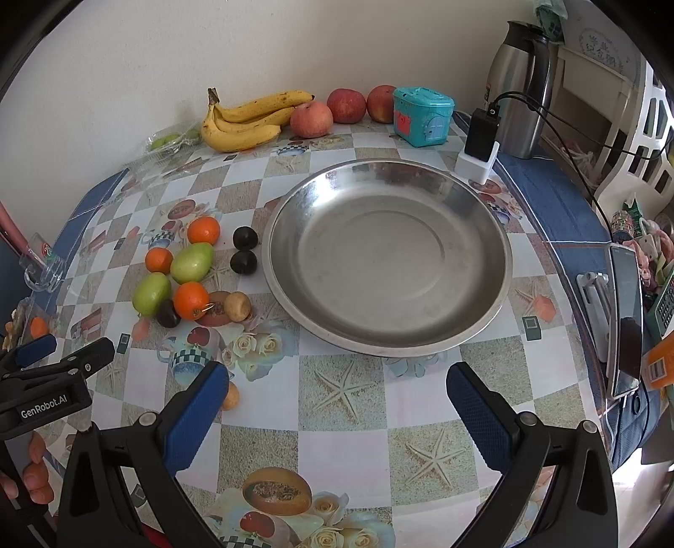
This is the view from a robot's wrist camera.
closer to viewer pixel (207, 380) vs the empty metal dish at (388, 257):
Pixel (207, 380)
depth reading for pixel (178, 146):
38.3cm
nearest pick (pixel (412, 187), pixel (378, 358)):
Pixel (378, 358)
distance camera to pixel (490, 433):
6.4cm
